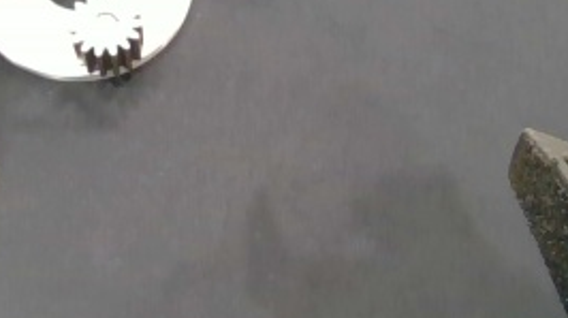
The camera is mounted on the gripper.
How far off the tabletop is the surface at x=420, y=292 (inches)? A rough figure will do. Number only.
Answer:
0
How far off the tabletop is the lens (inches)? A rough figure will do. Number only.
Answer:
15
